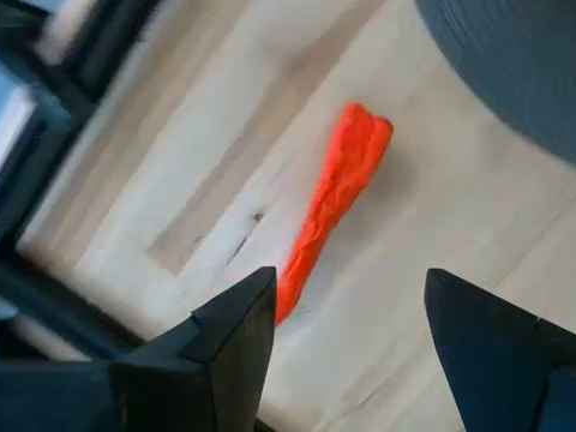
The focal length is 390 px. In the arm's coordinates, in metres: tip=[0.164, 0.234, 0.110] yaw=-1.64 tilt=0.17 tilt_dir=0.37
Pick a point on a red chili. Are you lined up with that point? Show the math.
Red chili: at (333, 205)
Going straight down, the gripper lands at: (356, 211)
Offset right in the image ≈ -0.012 m
Offset up in the image ≈ 0.006 m
Image right, in the arm's axes = (cos(yaw), sin(yaw)) = (cos(-1.64), sin(-1.64)) = (-0.069, -0.998)
Image up, in the arm's axes = (-sin(yaw), cos(yaw)) = (0.998, -0.069)
Move = offset right × image right + offset up × image up = -0.012 × (-0.069, -0.998) + 0.006 × (0.998, -0.069) = (0.007, 0.012) m
Goal = tip + move = (0.164, 0.234) + (0.007, 0.012) = (0.171, 0.246) m
Distance to move = √(0.007² + 0.012²) = 0.014 m
Lined up (within 0.02 m)? 0.014 < 0.02, so yes
